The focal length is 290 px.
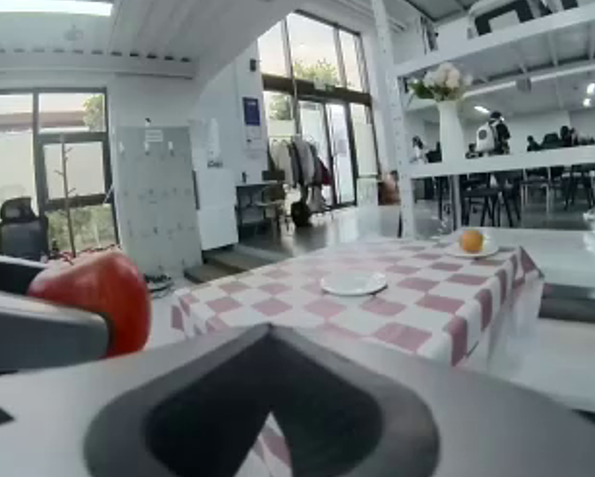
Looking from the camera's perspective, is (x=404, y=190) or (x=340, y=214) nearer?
(x=404, y=190)

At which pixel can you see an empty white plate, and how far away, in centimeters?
(351,286), 68.3 centimeters

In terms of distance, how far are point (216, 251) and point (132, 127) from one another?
1836 millimetres

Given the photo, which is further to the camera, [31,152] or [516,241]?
[31,152]

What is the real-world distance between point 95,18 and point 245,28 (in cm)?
157.9

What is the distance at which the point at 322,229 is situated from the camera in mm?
4180

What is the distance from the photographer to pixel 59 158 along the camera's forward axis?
290.7 centimetres

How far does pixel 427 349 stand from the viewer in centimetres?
40.4

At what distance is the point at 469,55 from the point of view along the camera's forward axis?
87.2 centimetres

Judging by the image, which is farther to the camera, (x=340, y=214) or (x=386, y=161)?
(x=386, y=161)

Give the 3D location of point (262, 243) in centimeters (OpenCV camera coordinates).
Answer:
(-44.9, 6.8, 377.4)

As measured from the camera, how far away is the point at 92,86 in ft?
9.585

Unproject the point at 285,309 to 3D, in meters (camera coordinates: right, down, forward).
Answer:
(-0.024, 0.147, 0.611)

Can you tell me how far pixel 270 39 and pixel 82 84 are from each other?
317.7 cm

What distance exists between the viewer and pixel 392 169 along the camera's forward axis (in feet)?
20.197

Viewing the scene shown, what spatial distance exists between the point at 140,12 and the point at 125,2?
0.227 meters

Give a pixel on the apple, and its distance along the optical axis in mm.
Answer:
[95,293], 138 mm

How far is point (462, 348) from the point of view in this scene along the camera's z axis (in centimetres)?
46.0

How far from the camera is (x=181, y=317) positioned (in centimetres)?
72.7
